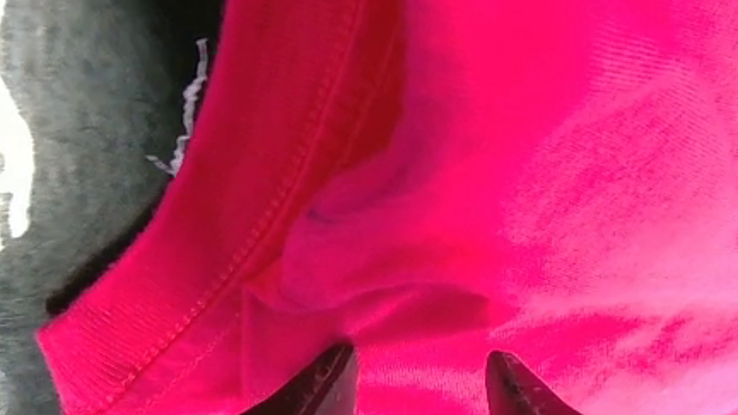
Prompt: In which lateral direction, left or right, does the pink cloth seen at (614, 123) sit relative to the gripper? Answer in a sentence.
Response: The side of the gripper that the pink cloth is on is the right.

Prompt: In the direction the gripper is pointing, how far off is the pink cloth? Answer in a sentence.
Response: The gripper's remaining advance to be level with the pink cloth is 2.6 cm.

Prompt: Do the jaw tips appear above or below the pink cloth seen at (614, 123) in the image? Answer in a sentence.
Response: The jaw tips appear below the pink cloth seen at (614, 123) in the image.

